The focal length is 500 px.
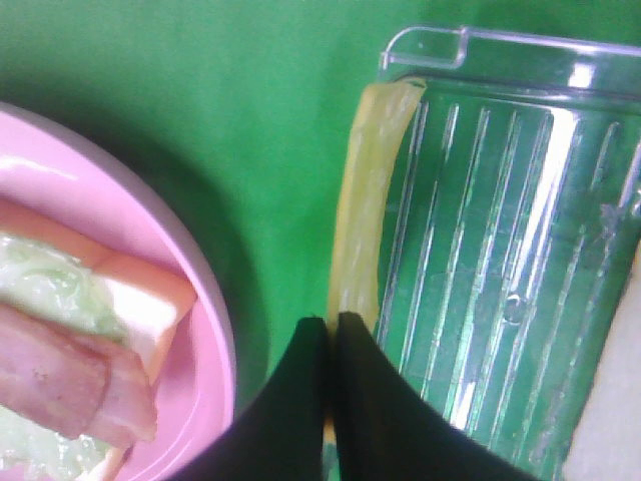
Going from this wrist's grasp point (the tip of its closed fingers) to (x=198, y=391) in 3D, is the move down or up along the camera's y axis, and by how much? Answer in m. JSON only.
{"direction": "down", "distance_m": 0.042}

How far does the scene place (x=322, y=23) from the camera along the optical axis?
0.178 metres

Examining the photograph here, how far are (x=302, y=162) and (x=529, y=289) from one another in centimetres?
10.2

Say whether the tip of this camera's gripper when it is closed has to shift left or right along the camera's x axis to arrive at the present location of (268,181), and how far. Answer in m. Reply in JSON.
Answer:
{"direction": "left", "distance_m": 0.021}

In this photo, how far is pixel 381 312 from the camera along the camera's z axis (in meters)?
0.207

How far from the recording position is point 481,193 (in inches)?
7.45

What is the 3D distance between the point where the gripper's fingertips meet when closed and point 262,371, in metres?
0.109

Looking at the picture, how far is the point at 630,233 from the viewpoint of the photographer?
187mm

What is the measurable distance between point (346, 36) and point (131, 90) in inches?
3.29

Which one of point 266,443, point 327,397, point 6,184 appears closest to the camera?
point 266,443

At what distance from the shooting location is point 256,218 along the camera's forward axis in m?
0.201

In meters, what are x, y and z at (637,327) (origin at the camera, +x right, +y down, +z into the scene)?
(0.111, 0.037, 0.178)

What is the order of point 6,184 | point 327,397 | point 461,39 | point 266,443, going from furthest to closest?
1. point 6,184
2. point 461,39
3. point 327,397
4. point 266,443

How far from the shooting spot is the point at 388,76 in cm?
18.0

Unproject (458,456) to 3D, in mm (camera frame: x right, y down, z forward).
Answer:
(17, 30, 64)

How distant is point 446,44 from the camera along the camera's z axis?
0.175 metres

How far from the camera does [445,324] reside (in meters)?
0.205

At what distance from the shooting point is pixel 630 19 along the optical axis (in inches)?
6.60

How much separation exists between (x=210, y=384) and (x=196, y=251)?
6.3 cm

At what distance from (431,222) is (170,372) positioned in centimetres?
12.8

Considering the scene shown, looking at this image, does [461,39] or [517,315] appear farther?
[517,315]

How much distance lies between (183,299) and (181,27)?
0.333ft

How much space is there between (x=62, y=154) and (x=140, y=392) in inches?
3.75

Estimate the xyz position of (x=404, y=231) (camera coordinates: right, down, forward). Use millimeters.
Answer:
(33, 4, 196)

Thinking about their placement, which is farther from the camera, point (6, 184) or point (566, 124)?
point (6, 184)

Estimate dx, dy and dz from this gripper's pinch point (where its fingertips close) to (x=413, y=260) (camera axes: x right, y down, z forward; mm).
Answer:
(37, -16, 79)

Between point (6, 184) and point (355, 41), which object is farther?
point (6, 184)
